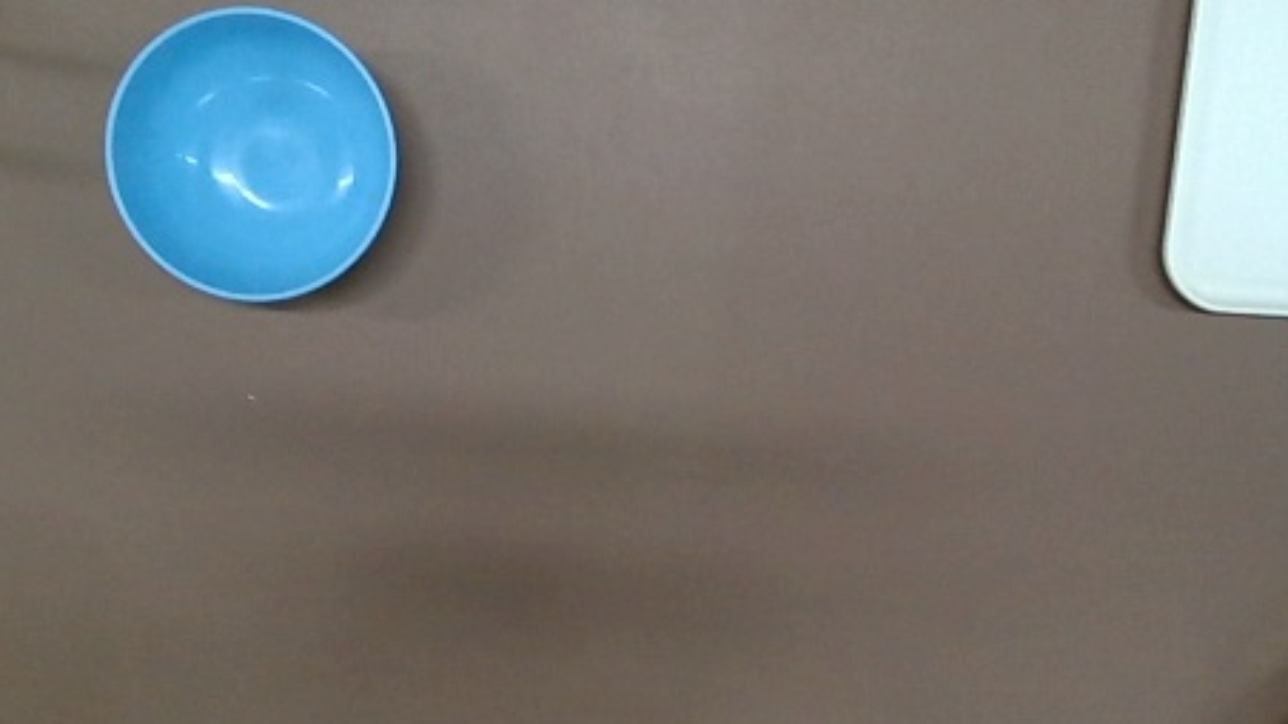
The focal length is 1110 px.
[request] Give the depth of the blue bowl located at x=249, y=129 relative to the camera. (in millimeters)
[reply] Roughly 545 millimeters
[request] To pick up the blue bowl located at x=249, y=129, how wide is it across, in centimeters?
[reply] Roughly 13.2 centimeters
